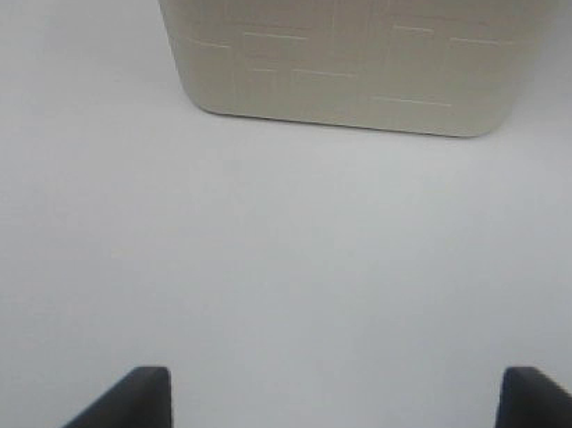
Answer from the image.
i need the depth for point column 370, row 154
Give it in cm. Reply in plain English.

It's about 45.0 centimetres away.

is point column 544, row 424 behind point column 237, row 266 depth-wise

no

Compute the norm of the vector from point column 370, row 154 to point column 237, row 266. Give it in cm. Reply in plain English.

That's roughly 11.8 centimetres.

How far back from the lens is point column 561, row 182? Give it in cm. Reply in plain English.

Estimated at 43.7 centimetres.

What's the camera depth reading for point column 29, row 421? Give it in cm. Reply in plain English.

About 35.5 centimetres.

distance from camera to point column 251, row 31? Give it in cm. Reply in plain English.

Roughly 39.0 centimetres from the viewpoint.

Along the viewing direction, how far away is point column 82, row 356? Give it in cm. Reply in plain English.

Looks like 37.4 centimetres.

